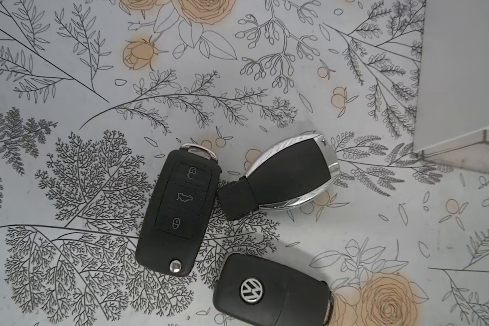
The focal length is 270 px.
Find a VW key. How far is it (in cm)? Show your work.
Pixel: (271, 295)
Edges: (219, 278), (330, 316)
Size in the image = √((330 - 219)² + (316 - 278)²) = 117 px
Actual size ≈ 6.6 cm
Depth = focal length × actual size / size in the image = 270 × 6.6 / 117 = 15.2 cm
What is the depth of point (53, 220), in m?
0.155
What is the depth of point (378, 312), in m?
0.168
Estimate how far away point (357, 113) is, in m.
0.177
